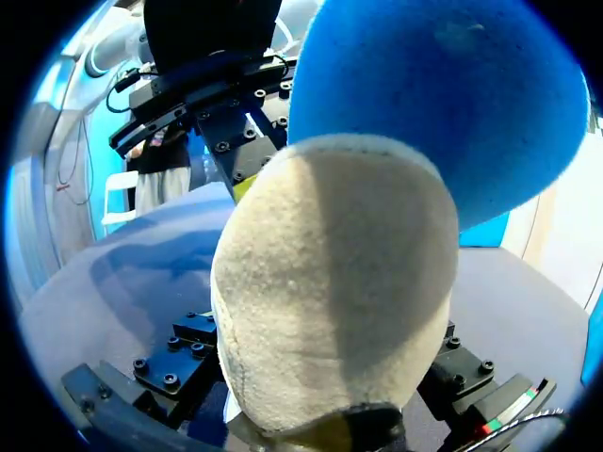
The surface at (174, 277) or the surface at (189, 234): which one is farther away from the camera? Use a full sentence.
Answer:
Between the surface at (174, 277) and the surface at (189, 234), the more distant from the lens is the surface at (189, 234).
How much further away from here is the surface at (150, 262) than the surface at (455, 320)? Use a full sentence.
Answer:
From the camera, the surface at (150, 262) is more distant than the surface at (455, 320) by 0.029m.
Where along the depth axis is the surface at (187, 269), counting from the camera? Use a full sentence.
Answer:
The distance between the lens and the surface at (187, 269) is 0.183m.
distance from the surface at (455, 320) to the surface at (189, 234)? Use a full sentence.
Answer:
The straight-line distance between the surface at (455, 320) and the surface at (189, 234) is 0.365m.
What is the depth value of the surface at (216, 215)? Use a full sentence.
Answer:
The range from the camera to the surface at (216, 215) is 0.365m.
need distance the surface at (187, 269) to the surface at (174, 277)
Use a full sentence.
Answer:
The estimated distance from the surface at (174, 277) to the surface at (187, 269) is 0.020m.
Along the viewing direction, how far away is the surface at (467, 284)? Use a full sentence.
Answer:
From where the picture was taken, the surface at (467, 284) is about 0.213m away.
